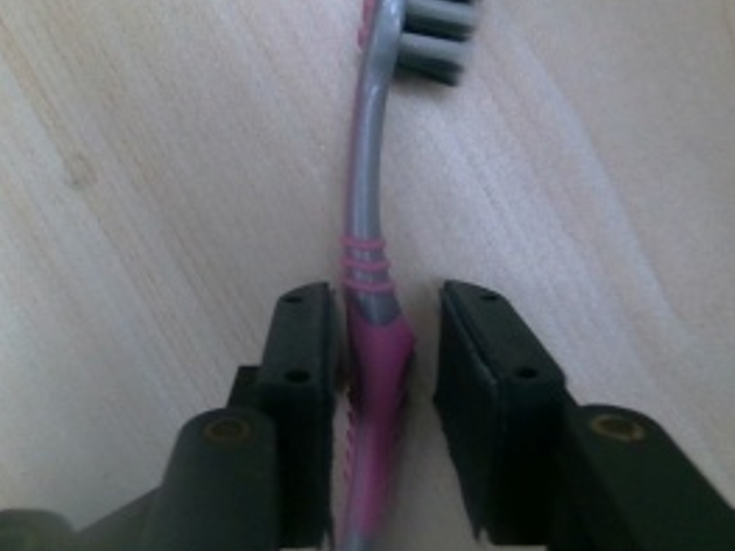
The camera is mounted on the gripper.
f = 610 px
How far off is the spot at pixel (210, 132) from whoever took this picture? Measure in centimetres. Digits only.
10.6
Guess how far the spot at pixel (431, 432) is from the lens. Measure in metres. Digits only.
0.114
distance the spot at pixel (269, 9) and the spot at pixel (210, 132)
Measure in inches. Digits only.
0.9
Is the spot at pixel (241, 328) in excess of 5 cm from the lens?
Yes
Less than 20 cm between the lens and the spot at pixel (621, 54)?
Yes
